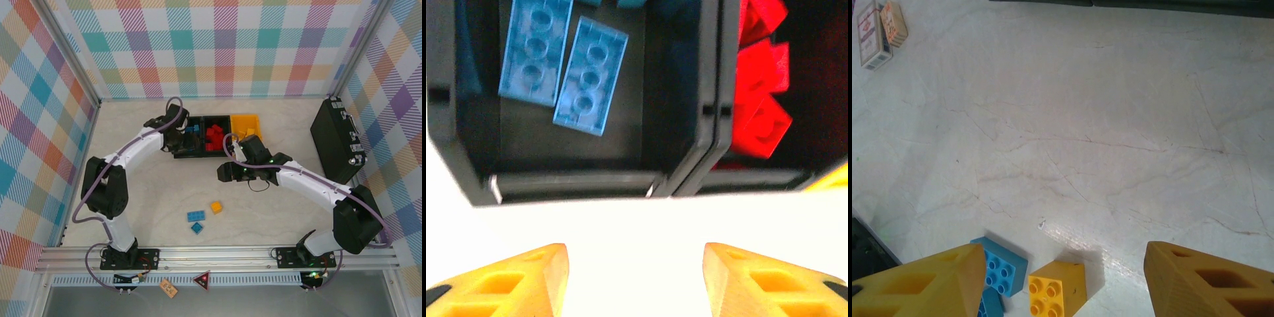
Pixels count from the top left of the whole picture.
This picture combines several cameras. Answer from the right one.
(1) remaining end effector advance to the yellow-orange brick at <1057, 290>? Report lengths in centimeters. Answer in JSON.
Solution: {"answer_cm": 5.9}
